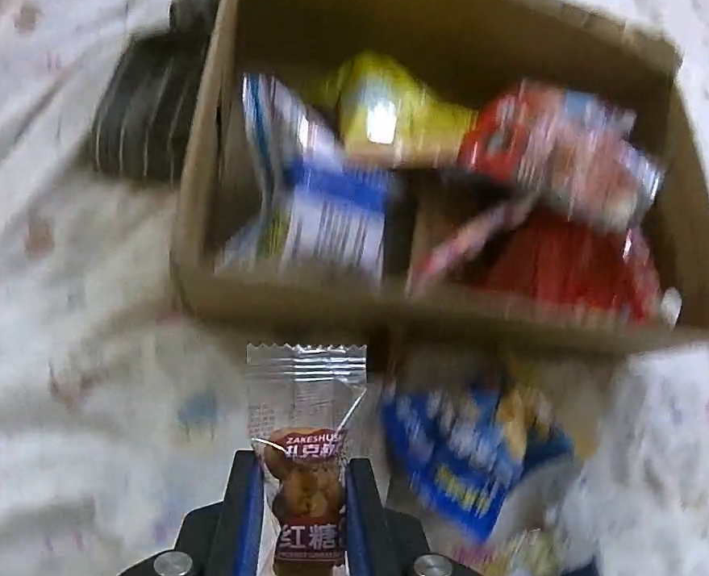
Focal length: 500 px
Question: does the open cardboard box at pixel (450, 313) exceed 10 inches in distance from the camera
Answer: no

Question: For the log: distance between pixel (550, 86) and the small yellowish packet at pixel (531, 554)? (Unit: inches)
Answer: Around 11.2 inches.

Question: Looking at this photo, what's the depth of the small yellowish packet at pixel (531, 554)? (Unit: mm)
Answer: It's 204 millimeters away.

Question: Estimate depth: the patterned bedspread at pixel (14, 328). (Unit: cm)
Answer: It's about 20.7 centimeters away.

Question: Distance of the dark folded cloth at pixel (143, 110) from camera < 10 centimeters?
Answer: no

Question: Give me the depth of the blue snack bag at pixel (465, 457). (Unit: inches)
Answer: Close to 7.6 inches.

